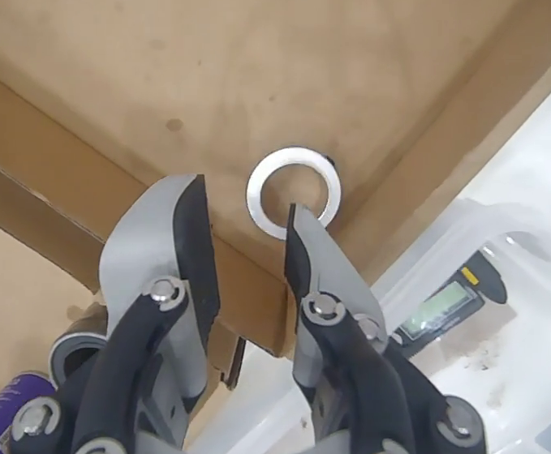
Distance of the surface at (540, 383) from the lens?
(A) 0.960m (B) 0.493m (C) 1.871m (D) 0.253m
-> D
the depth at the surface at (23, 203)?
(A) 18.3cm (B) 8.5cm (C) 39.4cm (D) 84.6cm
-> A
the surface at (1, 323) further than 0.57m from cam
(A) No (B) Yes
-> A
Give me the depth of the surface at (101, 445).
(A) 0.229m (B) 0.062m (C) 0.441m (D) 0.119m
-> B
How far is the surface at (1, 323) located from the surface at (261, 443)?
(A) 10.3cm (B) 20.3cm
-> B
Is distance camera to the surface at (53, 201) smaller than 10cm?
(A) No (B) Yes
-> A
